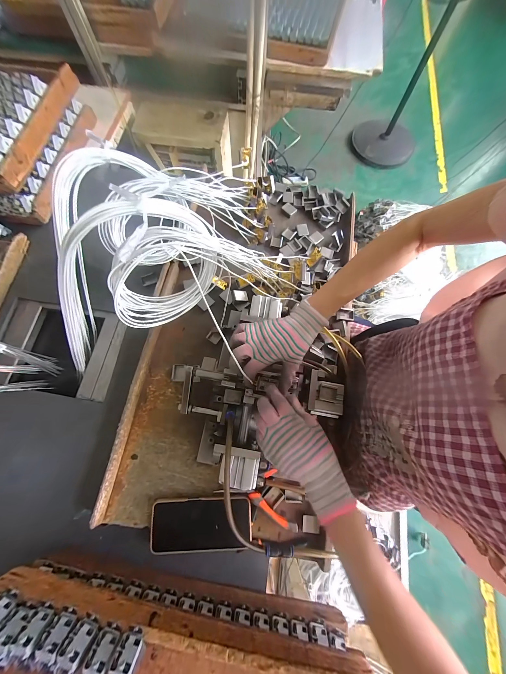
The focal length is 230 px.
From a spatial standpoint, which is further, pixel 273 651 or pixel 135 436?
pixel 135 436

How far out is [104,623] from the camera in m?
0.28

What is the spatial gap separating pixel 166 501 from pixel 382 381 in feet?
1.32

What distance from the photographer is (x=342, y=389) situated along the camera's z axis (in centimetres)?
40.7

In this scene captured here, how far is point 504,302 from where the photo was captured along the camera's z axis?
20.2cm

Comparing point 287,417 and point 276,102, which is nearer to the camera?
point 287,417

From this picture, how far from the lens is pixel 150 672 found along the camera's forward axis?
0.29 metres

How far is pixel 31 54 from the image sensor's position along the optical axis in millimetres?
822

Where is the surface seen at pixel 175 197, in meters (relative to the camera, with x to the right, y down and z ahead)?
(-0.155, -0.276, 0.462)

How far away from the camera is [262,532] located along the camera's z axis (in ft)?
1.31

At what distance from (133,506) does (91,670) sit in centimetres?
17.0

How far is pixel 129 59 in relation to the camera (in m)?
0.79

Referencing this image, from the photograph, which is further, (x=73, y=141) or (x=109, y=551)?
(x=73, y=141)

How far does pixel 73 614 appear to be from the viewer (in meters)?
0.28

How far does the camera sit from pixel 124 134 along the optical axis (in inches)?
30.04

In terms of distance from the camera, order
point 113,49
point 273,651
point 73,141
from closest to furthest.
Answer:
1. point 273,651
2. point 73,141
3. point 113,49

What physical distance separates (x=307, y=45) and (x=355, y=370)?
1.02 m

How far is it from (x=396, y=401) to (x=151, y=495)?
1.409 ft

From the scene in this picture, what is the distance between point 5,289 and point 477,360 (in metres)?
0.84

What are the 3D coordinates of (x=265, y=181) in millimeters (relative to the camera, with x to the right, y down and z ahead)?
(32, -389, 590)

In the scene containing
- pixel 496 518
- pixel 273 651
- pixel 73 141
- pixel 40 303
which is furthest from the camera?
pixel 73 141

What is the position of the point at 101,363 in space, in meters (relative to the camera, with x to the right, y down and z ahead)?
(-0.331, 0.060, 0.500)

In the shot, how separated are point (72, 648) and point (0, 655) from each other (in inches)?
3.29
